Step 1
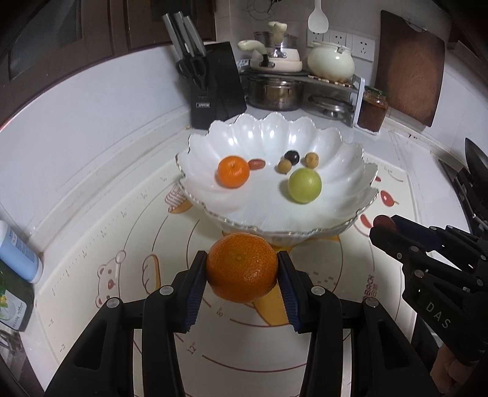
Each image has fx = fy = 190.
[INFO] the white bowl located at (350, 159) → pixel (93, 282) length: 17.2 inches
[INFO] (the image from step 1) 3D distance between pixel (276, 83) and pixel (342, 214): 18.4 inches
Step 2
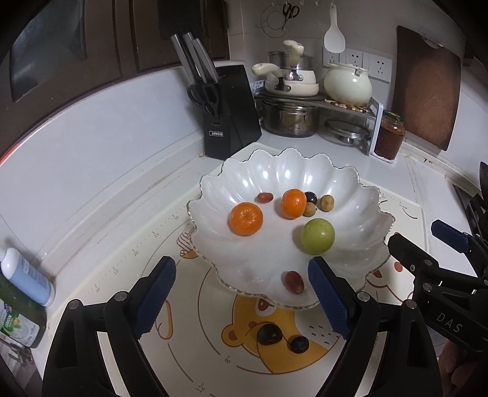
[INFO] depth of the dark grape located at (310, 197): 11.8 inches
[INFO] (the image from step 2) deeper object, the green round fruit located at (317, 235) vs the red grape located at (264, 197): the red grape
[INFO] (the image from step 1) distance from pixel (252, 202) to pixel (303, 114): 17.5 inches
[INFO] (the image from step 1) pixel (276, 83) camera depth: 18.8 inches
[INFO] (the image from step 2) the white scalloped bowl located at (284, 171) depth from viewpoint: 13.4 inches
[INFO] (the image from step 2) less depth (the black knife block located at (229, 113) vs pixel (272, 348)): pixel (272, 348)
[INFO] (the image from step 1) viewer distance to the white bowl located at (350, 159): 10.5 inches
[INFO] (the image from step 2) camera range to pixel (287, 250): 10.0 inches
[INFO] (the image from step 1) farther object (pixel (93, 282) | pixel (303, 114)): pixel (303, 114)
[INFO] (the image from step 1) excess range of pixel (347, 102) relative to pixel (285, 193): 10.7 inches
